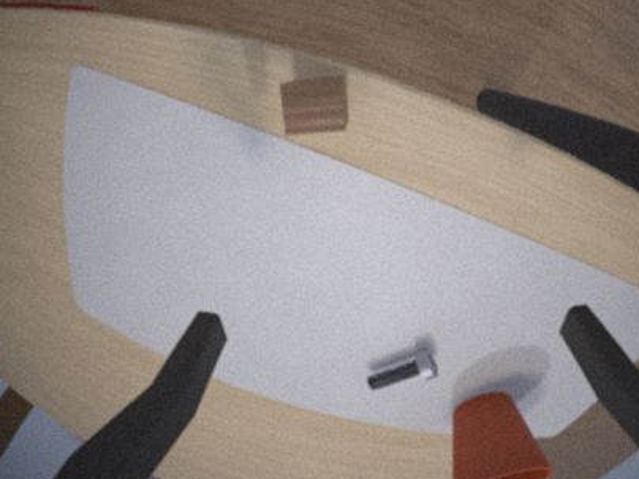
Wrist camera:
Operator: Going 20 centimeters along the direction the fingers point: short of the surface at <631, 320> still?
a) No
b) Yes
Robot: a) No
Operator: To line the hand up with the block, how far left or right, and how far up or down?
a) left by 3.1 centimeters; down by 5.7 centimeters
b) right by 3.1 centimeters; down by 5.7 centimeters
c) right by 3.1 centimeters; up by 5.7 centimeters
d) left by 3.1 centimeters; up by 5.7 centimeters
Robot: d) left by 3.1 centimeters; up by 5.7 centimeters
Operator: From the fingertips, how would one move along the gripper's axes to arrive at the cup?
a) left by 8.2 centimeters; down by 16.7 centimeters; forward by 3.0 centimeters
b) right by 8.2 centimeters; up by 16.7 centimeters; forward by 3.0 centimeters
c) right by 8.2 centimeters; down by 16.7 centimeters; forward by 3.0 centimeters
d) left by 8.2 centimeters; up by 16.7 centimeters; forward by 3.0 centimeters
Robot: c) right by 8.2 centimeters; down by 16.7 centimeters; forward by 3.0 centimeters
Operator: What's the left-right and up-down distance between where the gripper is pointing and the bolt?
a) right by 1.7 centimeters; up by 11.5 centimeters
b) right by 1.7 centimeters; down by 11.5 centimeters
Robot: b) right by 1.7 centimeters; down by 11.5 centimeters
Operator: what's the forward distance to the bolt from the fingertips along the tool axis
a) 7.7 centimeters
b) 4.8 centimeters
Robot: a) 7.7 centimeters
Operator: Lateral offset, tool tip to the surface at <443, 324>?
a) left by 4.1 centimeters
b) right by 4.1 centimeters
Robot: b) right by 4.1 centimeters
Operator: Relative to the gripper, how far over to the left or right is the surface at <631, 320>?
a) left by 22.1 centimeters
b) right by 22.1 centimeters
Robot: b) right by 22.1 centimeters
